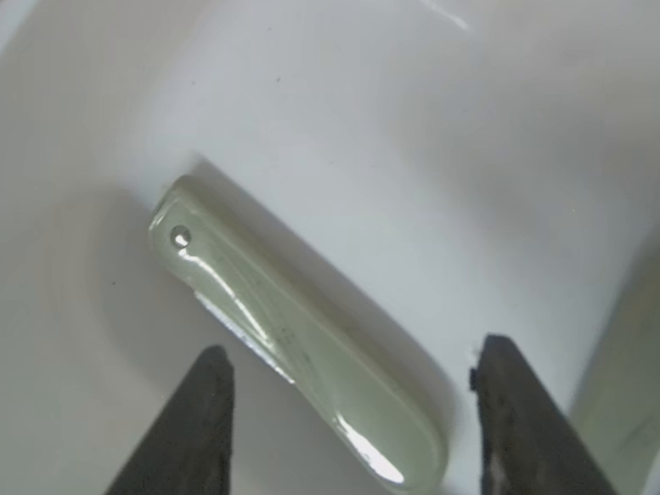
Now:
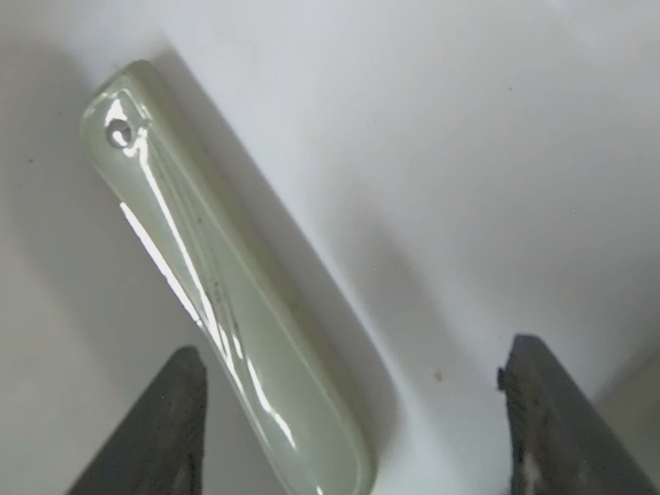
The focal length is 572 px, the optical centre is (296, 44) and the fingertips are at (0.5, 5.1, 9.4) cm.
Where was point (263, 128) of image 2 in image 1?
[289, 197]
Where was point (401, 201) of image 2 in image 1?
[408, 221]
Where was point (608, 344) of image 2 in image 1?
[602, 276]
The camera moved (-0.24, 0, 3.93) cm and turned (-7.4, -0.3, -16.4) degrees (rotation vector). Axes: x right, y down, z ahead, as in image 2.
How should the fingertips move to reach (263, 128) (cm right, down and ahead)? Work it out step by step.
In image 1: (289, 197)
Lens distortion: small, but non-square pixels can throw off triangulation
Depth ≈ 13.2 cm
Right of the camera = (x − centre x) × depth ÷ focal length = (263 − 296) × 13.2 ÷ 572 = -0.8 cm
Down from the camera = (y − centre y) × depth ÷ focal length = (128 − 44) × 13.2 ÷ 572 = 1.9 cm
Offset = (right, down, depth) − fingertips = (-0.8, 1.9, 13.2) − (0.5, 5.1, 9.4) = (-1.3, -3.2, 3.8) cm
Between the fingers? no
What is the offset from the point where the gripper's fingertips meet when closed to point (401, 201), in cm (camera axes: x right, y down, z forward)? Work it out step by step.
In image 1: (408, 221)
Lens distortion: small, but non-square pixels can throw off triangulation
Depth ≈ 12.8 cm
Right of the camera ≈ 2.3 cm
Down from the camera ≈ 3.3 cm
Offset = (right, down, depth) − fingertips = (2.3, 3.3, 12.8) − (0.5, 5.1, 9.4) = (1.8, -1.8, 3.4) cm
Between the fingers? no
